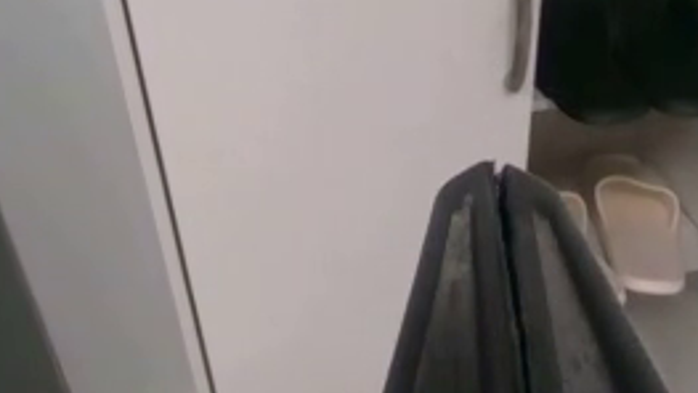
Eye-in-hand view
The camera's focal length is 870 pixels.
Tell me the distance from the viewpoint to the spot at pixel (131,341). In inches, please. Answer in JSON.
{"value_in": 40.5}
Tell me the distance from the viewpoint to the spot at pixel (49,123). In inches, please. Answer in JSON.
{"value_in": 33.7}
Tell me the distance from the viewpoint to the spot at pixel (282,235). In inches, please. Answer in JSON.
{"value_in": 24.5}
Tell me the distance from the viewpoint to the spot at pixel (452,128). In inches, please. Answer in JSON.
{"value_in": 23.6}
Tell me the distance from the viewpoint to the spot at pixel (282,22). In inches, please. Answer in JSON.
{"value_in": 20.9}
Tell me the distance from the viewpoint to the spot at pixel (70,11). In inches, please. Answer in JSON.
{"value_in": 31.5}
